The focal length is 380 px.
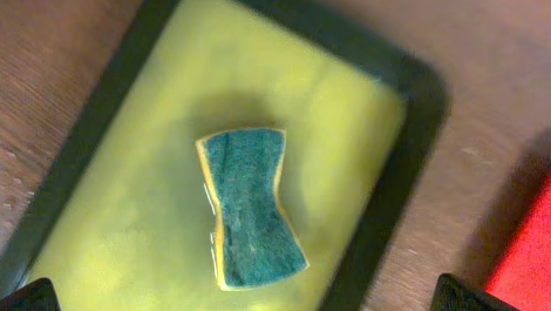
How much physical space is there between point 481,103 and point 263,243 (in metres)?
0.198

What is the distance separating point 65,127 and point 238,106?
4.36 inches

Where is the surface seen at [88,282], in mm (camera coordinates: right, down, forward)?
(-114, 77, 221)

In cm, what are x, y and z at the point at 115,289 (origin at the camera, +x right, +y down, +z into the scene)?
(-9.8, 8.2, 22.5)

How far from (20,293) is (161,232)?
15.9cm

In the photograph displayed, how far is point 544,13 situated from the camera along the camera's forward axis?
31.2cm

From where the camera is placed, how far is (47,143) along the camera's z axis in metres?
0.228

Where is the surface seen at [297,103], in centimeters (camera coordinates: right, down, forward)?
(1.4, -3.5, 25.9)

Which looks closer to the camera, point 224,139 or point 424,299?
point 224,139

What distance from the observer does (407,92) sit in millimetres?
265

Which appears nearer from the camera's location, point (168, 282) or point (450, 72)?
point (168, 282)

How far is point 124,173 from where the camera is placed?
0.759 feet

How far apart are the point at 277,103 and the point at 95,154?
0.120 m

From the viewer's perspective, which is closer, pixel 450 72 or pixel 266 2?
pixel 266 2

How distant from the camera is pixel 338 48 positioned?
10.21 inches

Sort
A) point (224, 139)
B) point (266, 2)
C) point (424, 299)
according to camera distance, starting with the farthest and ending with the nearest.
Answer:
point (424, 299), point (266, 2), point (224, 139)

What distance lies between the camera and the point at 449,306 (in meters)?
0.089

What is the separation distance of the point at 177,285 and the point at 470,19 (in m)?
0.286

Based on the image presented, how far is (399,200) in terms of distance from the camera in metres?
0.235

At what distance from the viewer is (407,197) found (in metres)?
0.229

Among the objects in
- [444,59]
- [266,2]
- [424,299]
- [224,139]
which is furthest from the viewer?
[444,59]

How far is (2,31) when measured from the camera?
9.00 inches

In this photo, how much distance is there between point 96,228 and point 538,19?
35.9 cm
